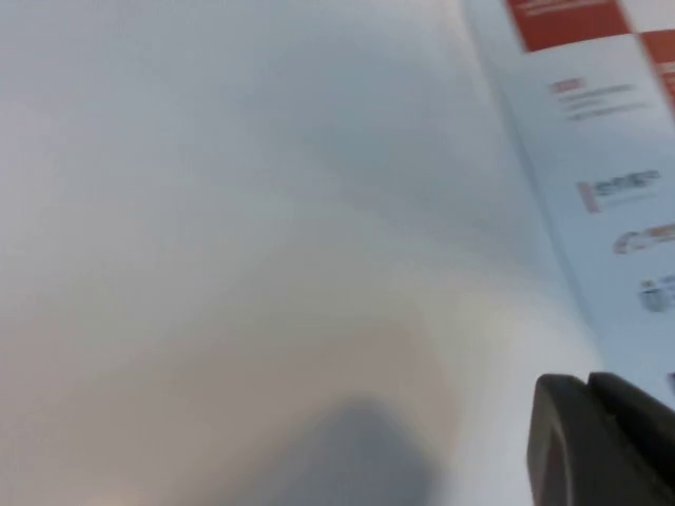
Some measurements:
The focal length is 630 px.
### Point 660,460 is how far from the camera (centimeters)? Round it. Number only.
8

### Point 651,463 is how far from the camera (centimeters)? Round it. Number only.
8

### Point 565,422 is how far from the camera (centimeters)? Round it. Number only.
9

